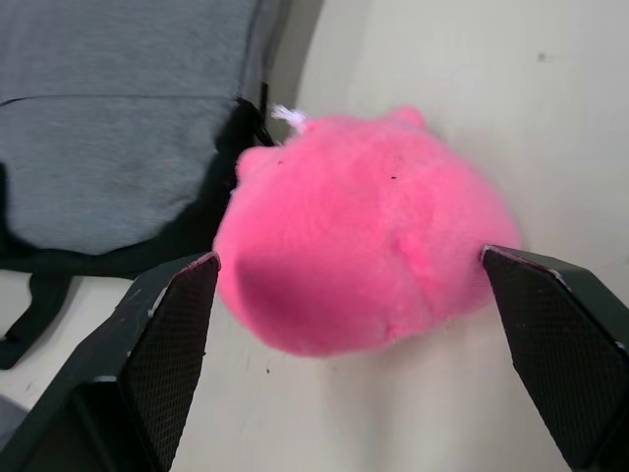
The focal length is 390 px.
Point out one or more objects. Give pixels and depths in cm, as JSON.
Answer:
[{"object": "pink fluffy ball", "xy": [366, 259], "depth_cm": 10.4}]

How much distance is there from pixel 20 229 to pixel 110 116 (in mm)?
69

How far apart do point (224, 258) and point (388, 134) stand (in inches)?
2.34

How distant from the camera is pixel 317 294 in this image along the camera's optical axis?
0.106m

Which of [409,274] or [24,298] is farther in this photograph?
[24,298]

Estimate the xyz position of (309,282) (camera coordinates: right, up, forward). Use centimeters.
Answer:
(-0.2, -1.3, 10.6)

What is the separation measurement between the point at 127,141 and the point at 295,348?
129 mm

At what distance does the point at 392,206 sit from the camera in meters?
0.105

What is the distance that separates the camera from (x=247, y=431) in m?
0.144

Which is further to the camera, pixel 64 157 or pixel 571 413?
pixel 64 157

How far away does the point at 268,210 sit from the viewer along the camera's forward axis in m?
0.106

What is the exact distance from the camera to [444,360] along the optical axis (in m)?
0.121

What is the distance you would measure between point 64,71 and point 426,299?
0.217 metres

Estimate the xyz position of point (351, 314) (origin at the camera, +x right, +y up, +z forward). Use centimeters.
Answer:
(1.0, -2.2, 10.8)

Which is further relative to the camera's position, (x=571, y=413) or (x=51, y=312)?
(x=51, y=312)

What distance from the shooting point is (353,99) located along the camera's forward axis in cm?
18.1

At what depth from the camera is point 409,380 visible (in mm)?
125

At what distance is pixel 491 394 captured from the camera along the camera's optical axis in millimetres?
113
